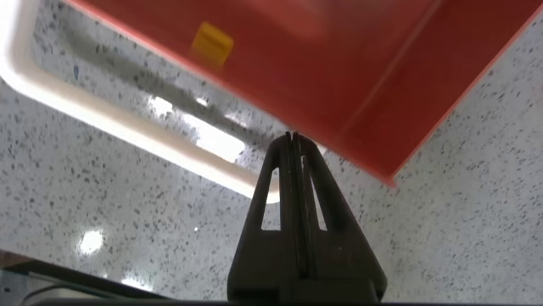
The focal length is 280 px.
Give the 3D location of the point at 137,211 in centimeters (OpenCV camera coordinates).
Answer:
(-9.6, 4.0, 20.0)

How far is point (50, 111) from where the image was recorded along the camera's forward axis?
0.537 feet

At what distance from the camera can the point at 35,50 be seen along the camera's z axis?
14.9 centimetres

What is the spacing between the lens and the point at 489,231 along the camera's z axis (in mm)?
241

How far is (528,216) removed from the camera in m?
0.237

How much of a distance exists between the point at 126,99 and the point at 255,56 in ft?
0.268

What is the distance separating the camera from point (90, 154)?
7.00 inches

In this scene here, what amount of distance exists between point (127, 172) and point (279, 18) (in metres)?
0.138

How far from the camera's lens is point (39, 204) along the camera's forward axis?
0.625ft

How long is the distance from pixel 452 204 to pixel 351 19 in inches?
6.70

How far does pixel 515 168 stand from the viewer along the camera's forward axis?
0.698 ft

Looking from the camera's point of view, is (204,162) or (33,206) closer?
(204,162)

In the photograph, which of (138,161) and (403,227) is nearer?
(138,161)

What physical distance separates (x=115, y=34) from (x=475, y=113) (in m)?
0.233

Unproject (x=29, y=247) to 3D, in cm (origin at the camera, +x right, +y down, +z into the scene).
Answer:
(-18.1, 6.9, 20.6)

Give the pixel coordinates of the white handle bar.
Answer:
(101, 110)

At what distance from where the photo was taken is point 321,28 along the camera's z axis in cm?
15.5

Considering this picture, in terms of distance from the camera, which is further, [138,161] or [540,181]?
[540,181]
